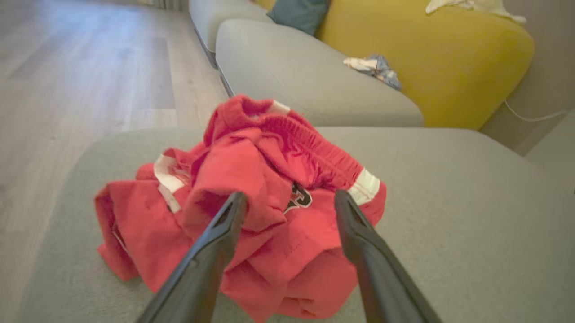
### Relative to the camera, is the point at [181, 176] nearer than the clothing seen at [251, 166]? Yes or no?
No

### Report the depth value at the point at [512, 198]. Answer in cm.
40.7 centimeters

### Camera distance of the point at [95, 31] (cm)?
159.6 centimeters

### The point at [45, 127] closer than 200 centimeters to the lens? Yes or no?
Yes

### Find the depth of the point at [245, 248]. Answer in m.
0.123 meters

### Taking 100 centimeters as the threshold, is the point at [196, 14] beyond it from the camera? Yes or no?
Yes

